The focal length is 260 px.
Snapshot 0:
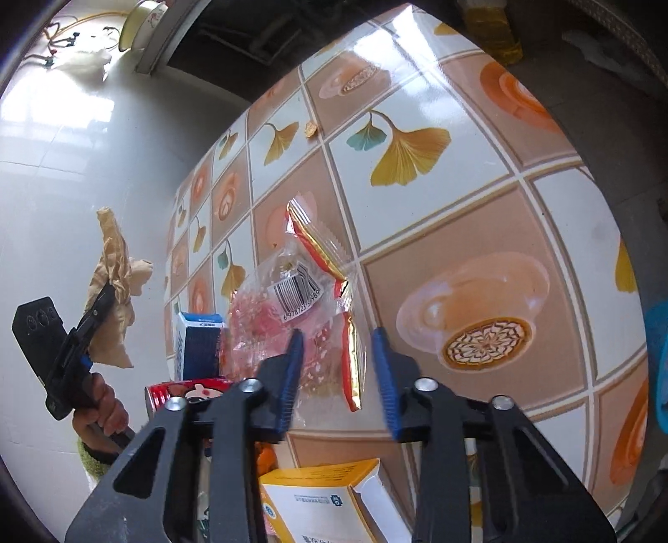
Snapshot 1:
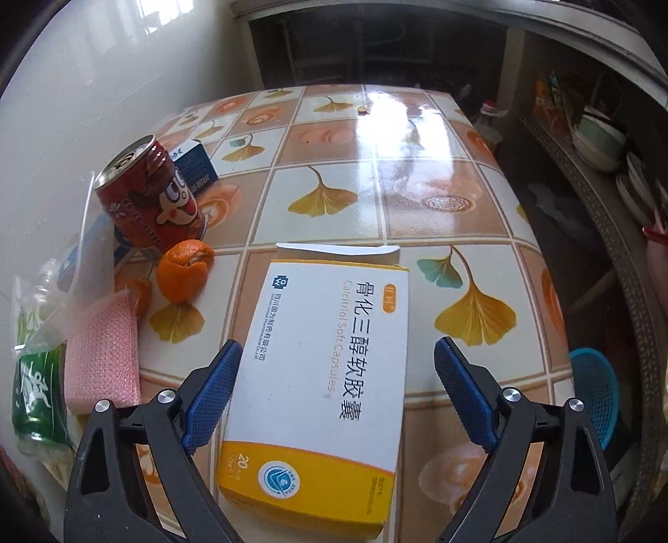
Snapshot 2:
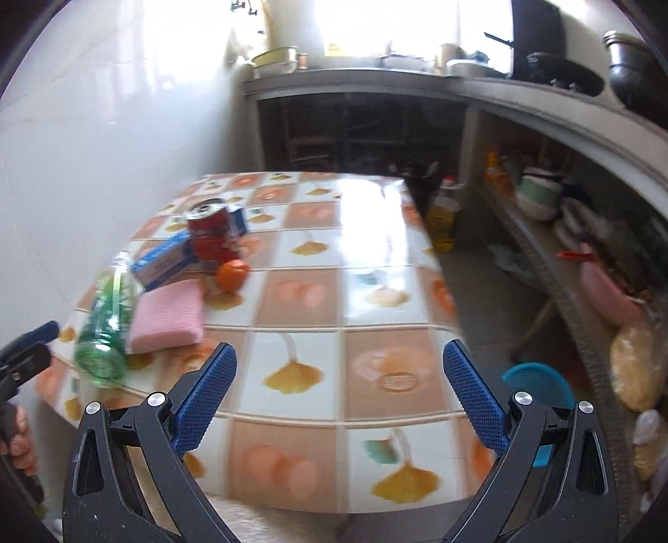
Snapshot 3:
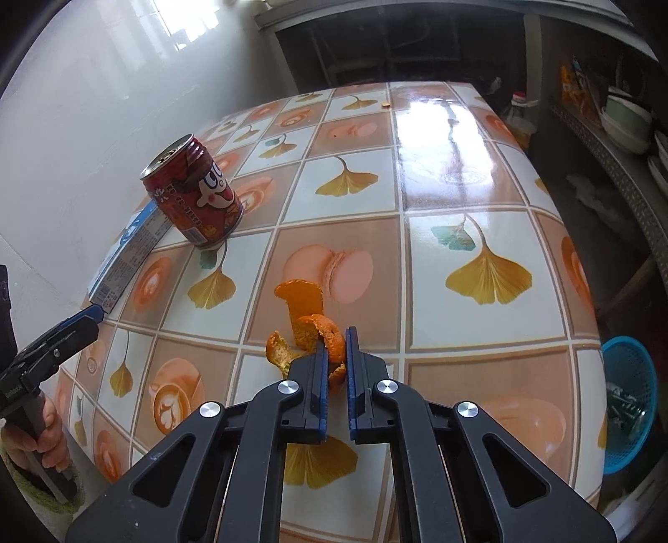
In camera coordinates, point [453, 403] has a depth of 0.100 m.
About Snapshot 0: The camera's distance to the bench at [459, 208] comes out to 0.103 m.
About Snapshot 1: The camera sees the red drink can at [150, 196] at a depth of 0.128 m.
